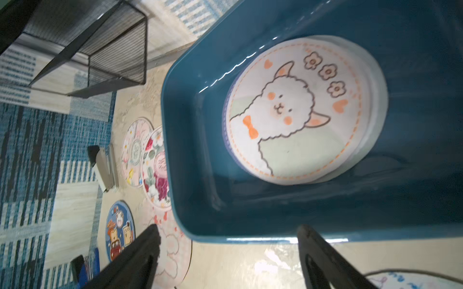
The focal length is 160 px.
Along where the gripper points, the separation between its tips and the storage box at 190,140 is 20 centimetres.
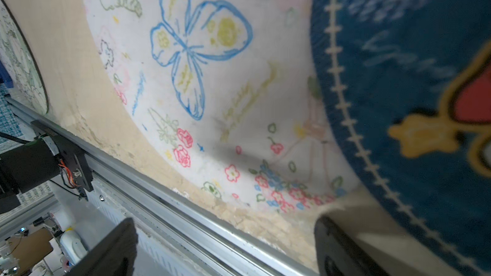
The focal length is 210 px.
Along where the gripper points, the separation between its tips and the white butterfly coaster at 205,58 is 4 centimetres.
